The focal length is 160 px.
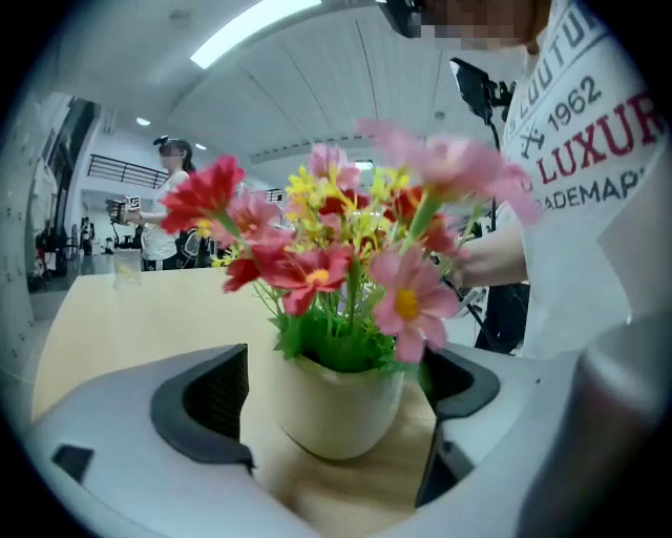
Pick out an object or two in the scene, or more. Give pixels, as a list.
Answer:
- flower pot [338,419]

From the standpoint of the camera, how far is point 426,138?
186.9 centimetres
